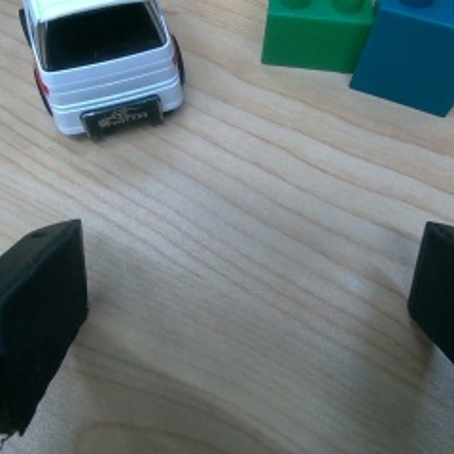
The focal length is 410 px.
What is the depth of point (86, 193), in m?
0.117
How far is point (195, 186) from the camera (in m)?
0.118
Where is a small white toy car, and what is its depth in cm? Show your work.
Pixel: (103, 42)
Endpoints: (35, 75), (175, 41)
Apparent span = √((175 − 35)² + (75 − 41)²) = 144 px
Physical span ≈ 3.8 cm
Depth = focal length × physical span / apparent span = 410 × 3.8 / 144 = 10.8 cm
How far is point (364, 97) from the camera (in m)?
0.133
